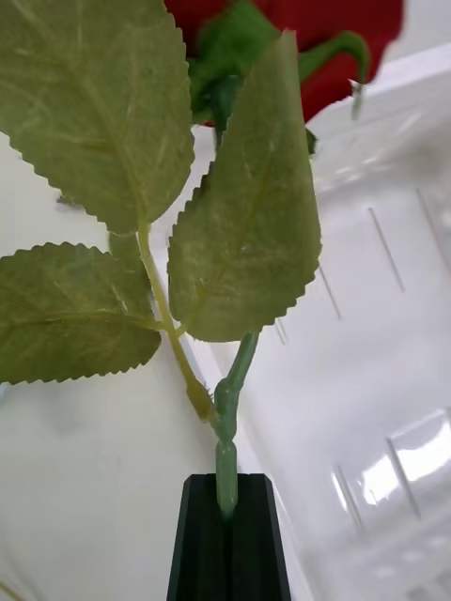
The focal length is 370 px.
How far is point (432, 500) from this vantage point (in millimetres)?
292

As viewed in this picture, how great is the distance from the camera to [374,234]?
29.7 centimetres

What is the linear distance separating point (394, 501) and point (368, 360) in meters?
0.114

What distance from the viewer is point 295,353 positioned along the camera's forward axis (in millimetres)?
283

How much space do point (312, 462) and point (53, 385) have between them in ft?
0.667

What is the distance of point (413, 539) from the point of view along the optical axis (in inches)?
11.39

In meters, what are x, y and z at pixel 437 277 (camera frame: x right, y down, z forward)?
(0.179, -0.020, 0.303)

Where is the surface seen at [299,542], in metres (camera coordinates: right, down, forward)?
(0.059, 0.182, 0.276)

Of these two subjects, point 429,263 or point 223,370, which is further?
point 429,263

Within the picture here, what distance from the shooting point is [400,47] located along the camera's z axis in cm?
31.6

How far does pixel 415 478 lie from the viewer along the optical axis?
0.957 feet

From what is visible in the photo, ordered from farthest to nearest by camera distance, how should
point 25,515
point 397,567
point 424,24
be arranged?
point 424,24 > point 397,567 > point 25,515

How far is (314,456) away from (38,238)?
265 millimetres

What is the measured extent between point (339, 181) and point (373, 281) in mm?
83

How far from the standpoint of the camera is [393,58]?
0.314 m

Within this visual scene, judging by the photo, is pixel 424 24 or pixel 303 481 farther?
pixel 424 24

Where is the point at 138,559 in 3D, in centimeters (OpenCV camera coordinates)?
(-6.1, 19.1, 27.1)

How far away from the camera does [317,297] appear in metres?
0.286

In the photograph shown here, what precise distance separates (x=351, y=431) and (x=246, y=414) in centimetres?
8.6

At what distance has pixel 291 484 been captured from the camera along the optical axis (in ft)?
0.913

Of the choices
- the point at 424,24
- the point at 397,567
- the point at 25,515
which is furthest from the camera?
the point at 424,24

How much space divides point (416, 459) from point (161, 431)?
0.204m

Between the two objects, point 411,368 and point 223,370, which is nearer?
point 223,370
